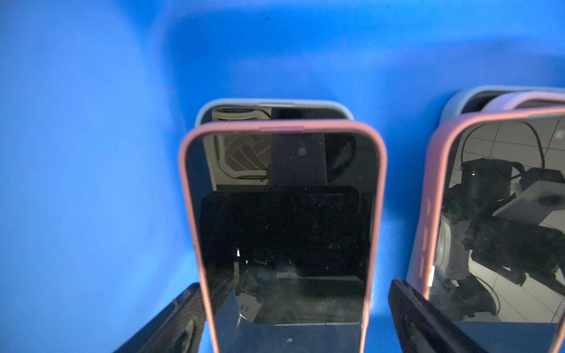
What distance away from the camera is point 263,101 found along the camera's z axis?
95 mm

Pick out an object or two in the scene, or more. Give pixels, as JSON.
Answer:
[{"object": "phone", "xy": [281, 214]}]

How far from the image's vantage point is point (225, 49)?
0.090 meters

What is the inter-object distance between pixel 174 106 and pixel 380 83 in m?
0.101

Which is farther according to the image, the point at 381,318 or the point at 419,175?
the point at 381,318

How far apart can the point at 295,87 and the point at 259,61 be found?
0.020m

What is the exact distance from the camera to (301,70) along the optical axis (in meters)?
0.094

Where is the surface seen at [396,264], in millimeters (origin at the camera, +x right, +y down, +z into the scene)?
(68, 52, 127)

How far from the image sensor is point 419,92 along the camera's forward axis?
0.099 metres

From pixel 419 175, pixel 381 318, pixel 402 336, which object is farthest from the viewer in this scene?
pixel 381 318

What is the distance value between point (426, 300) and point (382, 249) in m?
0.048

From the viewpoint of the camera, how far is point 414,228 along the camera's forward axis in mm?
121

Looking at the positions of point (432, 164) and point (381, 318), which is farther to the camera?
point (381, 318)

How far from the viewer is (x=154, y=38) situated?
0.088 meters

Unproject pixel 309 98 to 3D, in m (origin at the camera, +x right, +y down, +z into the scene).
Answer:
(0.010, -0.036, 0.098)

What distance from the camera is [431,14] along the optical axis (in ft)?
0.295

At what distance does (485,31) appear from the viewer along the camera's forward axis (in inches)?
3.65
